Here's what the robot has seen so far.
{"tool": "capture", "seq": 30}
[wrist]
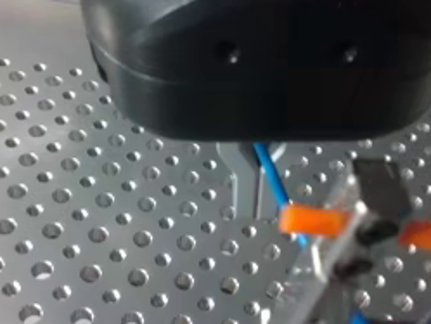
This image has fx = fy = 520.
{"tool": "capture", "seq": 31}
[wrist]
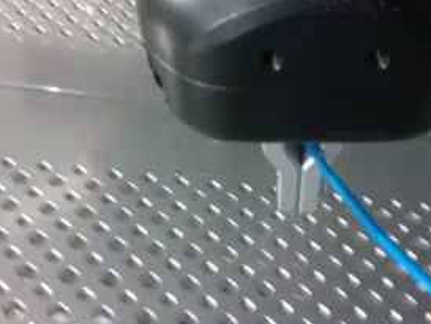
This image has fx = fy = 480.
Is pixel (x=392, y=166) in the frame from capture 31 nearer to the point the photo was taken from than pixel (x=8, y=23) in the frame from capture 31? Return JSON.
{"answer": true}
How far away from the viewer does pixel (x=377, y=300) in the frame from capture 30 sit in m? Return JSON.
{"answer_m": 0.236}
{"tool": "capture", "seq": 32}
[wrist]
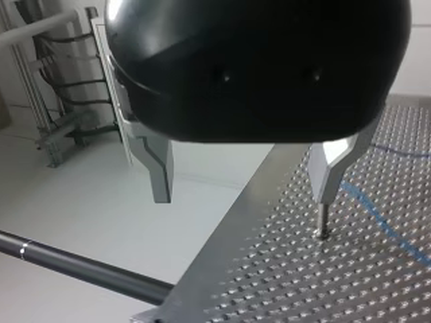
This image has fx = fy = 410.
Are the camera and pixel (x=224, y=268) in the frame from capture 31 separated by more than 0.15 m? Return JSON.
{"answer": true}
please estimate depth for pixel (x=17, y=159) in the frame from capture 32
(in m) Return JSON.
{"answer_m": 2.240}
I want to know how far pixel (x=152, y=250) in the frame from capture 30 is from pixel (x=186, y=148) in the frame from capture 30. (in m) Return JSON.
{"answer_m": 0.067}
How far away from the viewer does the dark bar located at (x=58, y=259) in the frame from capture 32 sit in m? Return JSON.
{"answer_m": 0.558}
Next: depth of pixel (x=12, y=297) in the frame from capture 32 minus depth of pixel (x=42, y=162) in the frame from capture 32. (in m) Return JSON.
{"answer_m": -0.746}
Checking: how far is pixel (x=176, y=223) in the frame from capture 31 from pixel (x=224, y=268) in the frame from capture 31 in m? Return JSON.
{"answer_m": 0.040}
